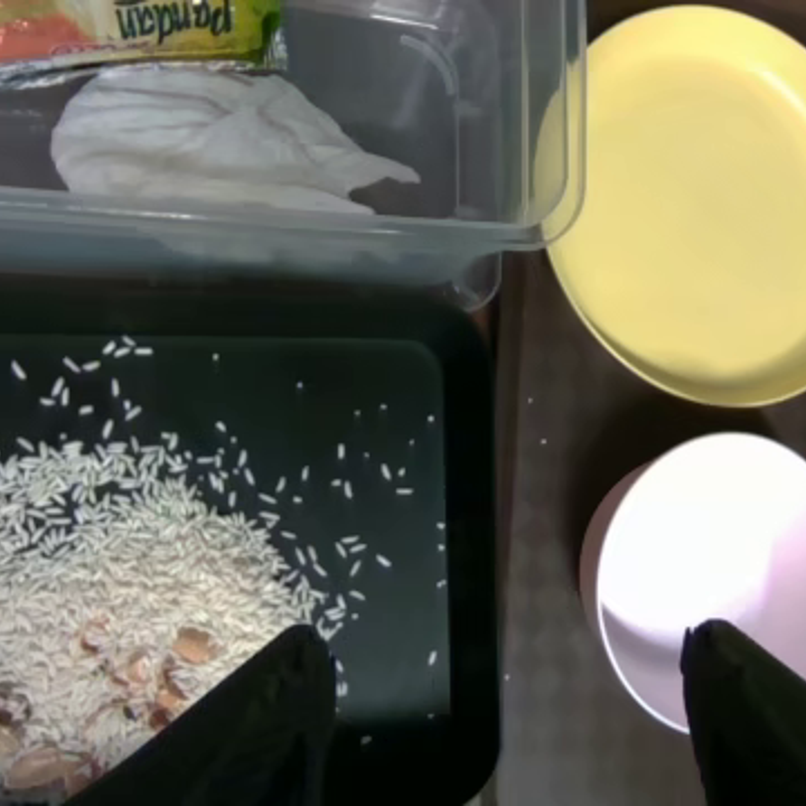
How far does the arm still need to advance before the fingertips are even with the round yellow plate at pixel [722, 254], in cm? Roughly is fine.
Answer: 28 cm
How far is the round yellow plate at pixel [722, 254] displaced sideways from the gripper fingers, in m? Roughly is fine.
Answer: right by 0.11 m
